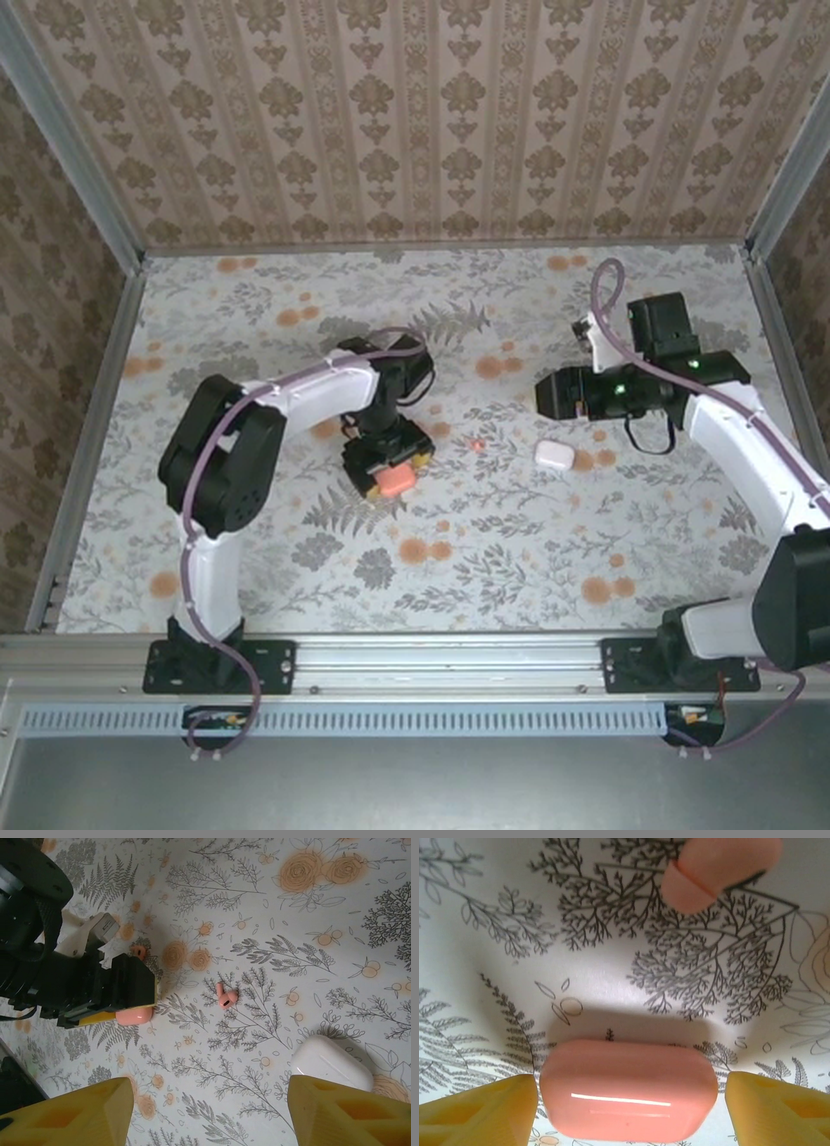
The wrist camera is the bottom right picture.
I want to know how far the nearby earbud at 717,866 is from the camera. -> 45 millimetres
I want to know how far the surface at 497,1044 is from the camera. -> 91 millimetres
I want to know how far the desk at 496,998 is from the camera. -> 79 millimetres
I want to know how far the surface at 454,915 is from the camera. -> 63 millimetres
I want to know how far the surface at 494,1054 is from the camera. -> 94 millimetres
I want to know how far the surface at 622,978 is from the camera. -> 74 millimetres
